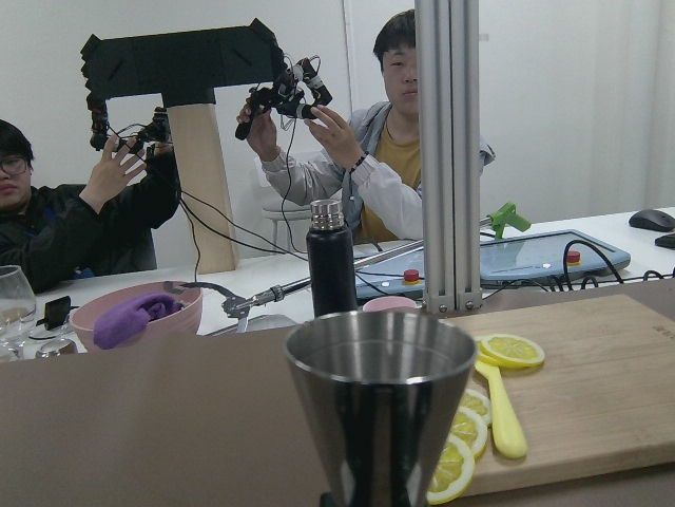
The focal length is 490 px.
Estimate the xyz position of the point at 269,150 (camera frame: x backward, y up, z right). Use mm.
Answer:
(-1274, 274, -178)

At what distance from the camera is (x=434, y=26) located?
512 mm

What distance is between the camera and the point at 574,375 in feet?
1.396

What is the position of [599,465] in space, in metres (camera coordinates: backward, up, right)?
(-0.335, -0.143, 0.179)

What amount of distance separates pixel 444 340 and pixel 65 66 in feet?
8.456

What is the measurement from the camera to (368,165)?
1.259m

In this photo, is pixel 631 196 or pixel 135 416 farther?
pixel 631 196

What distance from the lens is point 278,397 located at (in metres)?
0.469

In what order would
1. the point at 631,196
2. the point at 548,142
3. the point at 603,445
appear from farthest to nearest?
1. the point at 548,142
2. the point at 631,196
3. the point at 603,445

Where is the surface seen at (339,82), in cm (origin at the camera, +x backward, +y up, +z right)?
(-237.5, 83.8, 0.5)

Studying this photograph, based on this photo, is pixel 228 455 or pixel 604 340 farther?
pixel 604 340

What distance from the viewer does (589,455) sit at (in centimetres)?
33.4

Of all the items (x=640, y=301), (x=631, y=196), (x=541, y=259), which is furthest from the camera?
(x=631, y=196)

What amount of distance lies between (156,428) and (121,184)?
96.2 centimetres

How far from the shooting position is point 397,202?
126.6cm

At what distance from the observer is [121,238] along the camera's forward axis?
151.6cm

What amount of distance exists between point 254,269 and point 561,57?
209.7 cm

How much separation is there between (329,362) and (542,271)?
0.855 meters

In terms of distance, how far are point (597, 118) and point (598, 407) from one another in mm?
2578

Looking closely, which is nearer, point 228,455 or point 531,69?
point 228,455

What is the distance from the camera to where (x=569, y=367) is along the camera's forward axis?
0.439m

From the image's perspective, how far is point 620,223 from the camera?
1.263 metres

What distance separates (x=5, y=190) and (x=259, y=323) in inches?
37.00
